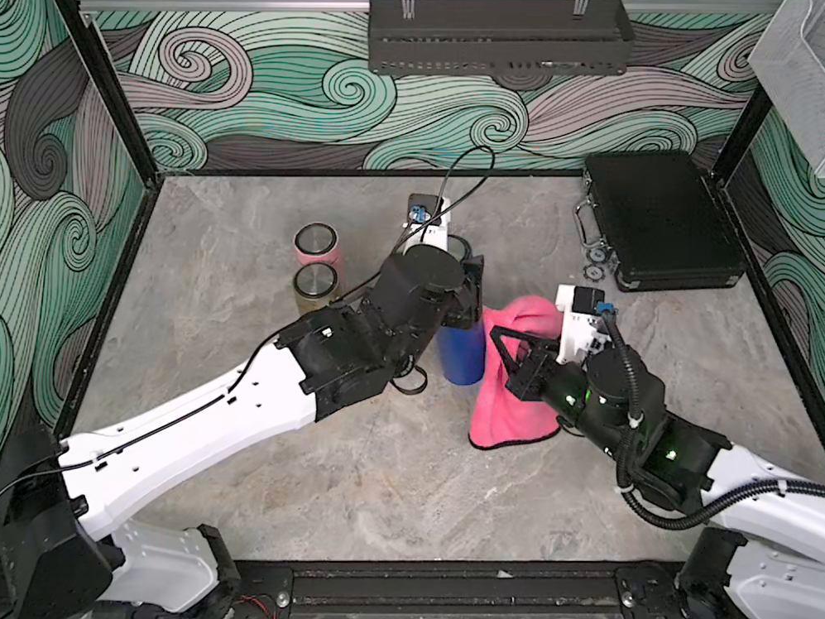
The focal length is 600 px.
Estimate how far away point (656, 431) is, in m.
0.61
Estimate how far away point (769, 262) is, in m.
1.13
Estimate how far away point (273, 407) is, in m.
0.47
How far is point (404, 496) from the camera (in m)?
0.83
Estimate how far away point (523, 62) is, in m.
0.93
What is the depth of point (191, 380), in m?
0.95
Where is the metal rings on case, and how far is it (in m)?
(592, 228), 1.148 m
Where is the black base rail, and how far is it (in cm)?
(266, 596), 74.5 cm
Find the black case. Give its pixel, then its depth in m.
(658, 242), 1.070 m
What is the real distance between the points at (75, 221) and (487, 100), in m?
0.76
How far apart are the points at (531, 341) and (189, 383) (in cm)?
55.5
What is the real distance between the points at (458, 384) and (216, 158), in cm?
74.1
